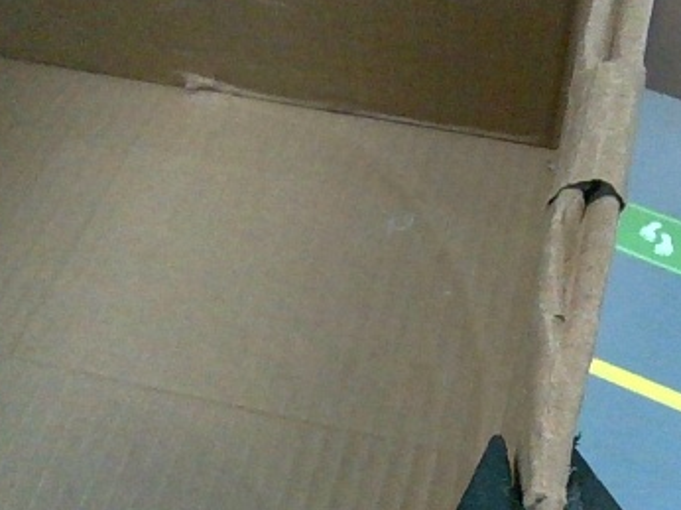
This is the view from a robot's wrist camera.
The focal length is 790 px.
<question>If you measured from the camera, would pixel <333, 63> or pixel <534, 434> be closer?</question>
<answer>Pixel <534, 434>.</answer>
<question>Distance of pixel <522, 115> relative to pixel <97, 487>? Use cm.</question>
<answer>21.9 cm.</answer>
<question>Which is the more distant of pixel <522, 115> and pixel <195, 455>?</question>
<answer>Pixel <522, 115>.</answer>
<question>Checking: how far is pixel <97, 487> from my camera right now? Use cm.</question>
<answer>28.3 cm.</answer>
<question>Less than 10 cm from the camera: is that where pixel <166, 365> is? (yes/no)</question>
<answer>No.</answer>
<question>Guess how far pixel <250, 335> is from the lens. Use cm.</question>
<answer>30.9 cm.</answer>
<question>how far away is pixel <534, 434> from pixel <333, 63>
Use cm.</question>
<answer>27.7 cm.</answer>
